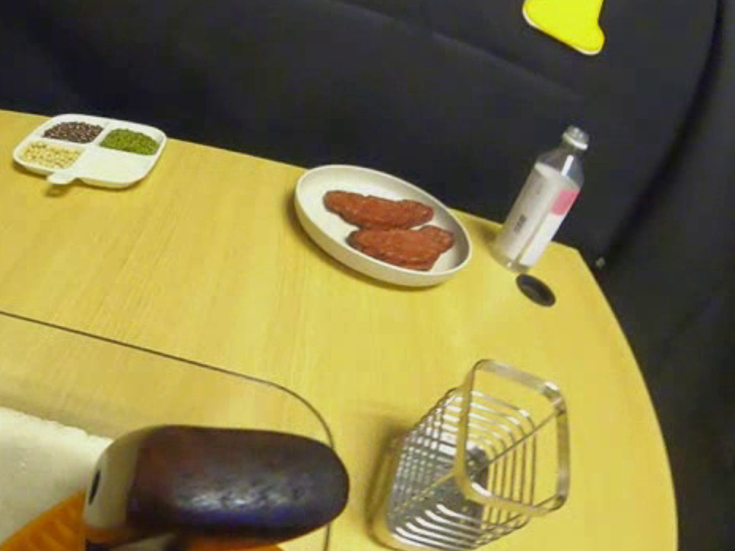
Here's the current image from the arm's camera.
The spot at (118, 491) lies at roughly 60 mm from the camera.
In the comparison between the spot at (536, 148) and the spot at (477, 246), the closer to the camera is the spot at (477, 246).
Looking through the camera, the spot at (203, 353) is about 340 mm away.
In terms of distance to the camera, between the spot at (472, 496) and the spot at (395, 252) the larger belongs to the spot at (395, 252).
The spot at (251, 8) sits 599 mm from the camera.
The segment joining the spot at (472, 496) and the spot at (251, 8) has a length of 665 mm.
